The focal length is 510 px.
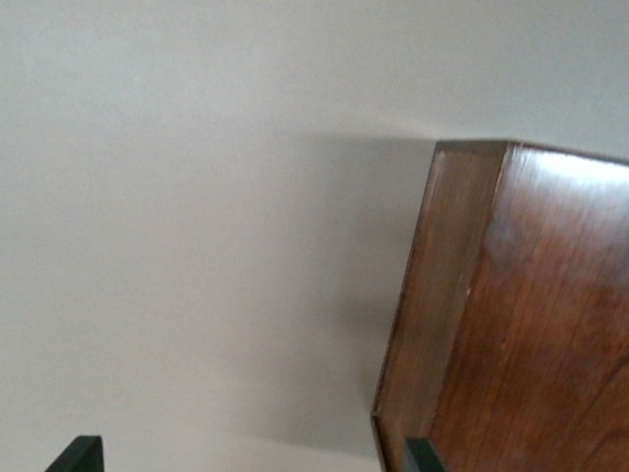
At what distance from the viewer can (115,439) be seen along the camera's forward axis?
63.0 cm

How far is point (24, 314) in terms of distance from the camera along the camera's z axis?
0.60 m

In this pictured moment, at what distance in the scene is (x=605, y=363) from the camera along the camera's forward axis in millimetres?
400

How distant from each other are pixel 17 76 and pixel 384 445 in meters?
0.57

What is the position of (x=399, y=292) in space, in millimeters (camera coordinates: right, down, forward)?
(98, 67, 601)

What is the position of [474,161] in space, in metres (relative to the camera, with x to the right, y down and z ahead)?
(0.132, -0.062, 0.438)

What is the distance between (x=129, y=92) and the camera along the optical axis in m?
0.56

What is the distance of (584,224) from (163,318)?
17.78 inches

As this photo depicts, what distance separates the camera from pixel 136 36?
548 millimetres

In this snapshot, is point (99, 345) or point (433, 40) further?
point (99, 345)

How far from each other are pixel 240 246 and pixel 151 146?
14.9cm

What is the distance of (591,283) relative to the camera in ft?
1.27

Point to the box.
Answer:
[570,372]

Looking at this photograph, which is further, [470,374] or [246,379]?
[246,379]

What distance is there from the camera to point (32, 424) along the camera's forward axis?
625 millimetres

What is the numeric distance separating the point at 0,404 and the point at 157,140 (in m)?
0.40

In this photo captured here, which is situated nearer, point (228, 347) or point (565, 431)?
point (565, 431)

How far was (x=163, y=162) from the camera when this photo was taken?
1.873 ft
